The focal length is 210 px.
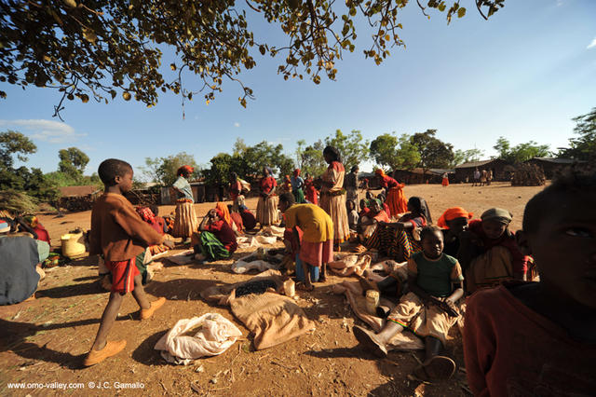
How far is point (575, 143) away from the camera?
2989cm

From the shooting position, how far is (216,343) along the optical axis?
234 cm

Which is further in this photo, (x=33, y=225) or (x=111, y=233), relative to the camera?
(x=33, y=225)

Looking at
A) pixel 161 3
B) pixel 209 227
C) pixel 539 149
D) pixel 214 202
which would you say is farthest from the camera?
pixel 539 149

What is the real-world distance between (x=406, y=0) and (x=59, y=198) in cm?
2907

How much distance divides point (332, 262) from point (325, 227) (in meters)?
1.09

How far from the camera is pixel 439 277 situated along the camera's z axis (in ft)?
8.71

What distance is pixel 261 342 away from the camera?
2461mm

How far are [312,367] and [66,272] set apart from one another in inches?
230

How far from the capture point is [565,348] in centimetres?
78

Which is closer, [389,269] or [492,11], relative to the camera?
[492,11]

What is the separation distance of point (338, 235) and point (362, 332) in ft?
9.74

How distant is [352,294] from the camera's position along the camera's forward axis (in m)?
3.22

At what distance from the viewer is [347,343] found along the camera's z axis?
8.25ft

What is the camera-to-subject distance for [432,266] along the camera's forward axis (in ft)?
8.75

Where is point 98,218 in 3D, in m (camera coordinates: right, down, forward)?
(-2.23, 0.22, 2.38)

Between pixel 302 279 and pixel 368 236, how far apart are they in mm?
2313

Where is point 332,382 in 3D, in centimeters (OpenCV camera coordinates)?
(33, 176, 204)

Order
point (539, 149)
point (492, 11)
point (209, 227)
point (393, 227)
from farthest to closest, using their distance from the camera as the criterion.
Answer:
1. point (539, 149)
2. point (209, 227)
3. point (393, 227)
4. point (492, 11)

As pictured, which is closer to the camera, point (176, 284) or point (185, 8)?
point (185, 8)

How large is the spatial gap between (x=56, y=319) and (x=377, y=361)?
4.42 metres

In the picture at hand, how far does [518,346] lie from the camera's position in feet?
2.82

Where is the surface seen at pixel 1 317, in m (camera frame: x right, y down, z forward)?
(-4.31, 1.73, 3.10)
